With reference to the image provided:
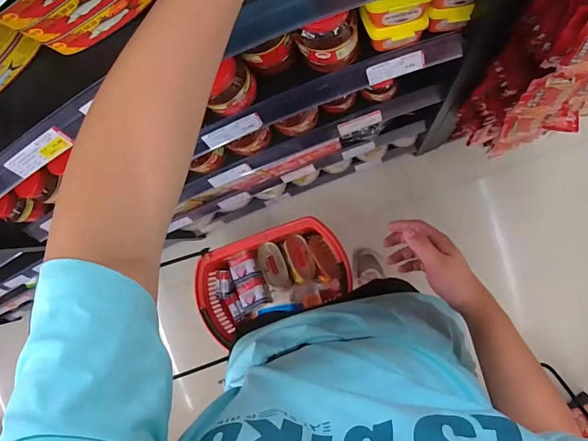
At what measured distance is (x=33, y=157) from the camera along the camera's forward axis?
0.418 metres

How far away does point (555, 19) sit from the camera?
0.384 meters

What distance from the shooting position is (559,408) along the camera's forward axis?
0.380m

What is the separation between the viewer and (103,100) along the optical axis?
0.822 feet

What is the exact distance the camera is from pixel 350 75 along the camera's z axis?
59.1 cm

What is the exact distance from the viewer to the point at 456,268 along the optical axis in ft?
1.596

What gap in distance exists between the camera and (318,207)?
61.31 inches

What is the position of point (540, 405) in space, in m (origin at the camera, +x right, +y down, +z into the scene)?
(0.288, 0.205, 0.381)

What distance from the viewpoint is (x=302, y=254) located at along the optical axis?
4.009 ft

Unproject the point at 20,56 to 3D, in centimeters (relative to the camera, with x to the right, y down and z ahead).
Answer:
(-32.6, -20.8, 39.2)

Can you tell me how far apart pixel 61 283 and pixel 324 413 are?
22.5cm

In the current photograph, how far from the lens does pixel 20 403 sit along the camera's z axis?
191mm

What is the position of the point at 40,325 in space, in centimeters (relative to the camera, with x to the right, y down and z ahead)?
(-16.0, 6.2, 21.9)
